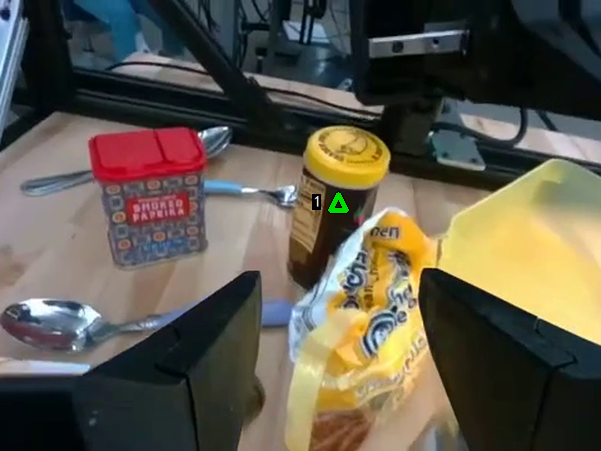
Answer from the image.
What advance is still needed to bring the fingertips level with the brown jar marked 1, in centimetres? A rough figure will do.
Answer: Approx. 13 cm.
